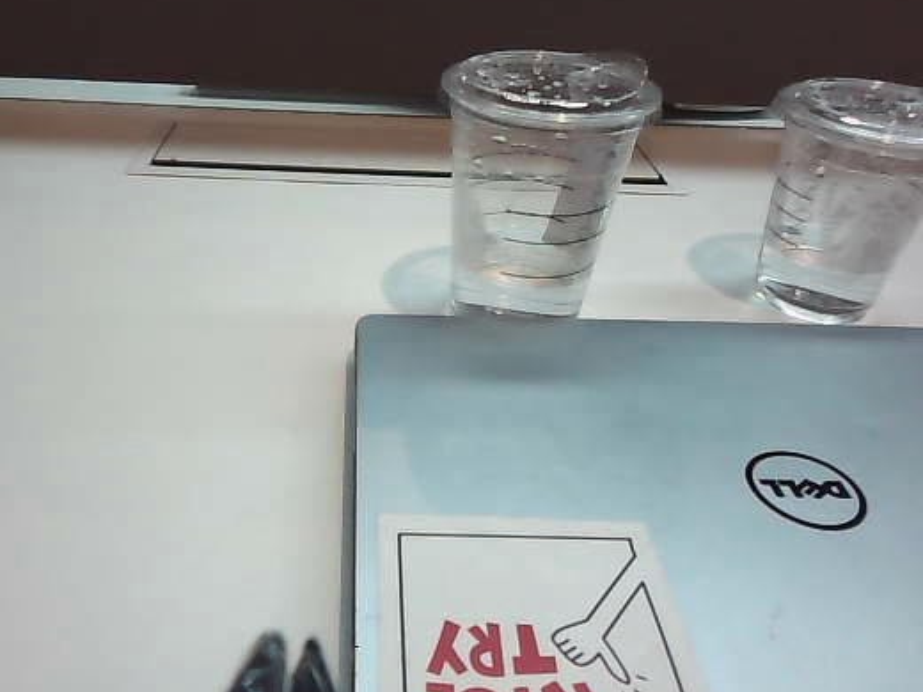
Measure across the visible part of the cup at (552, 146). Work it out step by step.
True size ≈ 12.2 cm
Edge pixels: (552, 52), (552, 314)
Size in pixels = 314 - 52 = 262 px
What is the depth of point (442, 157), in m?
0.622
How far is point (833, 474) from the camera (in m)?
0.305
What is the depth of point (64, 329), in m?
0.401
